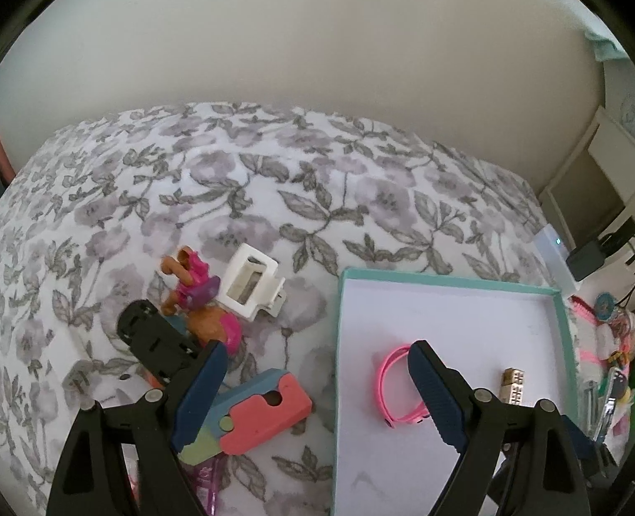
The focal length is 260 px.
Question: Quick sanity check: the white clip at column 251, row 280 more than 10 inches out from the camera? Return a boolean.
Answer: false

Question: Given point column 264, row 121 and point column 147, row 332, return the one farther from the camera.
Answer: It would be point column 264, row 121.

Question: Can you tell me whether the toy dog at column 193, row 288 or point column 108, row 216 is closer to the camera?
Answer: Should be the toy dog at column 193, row 288.

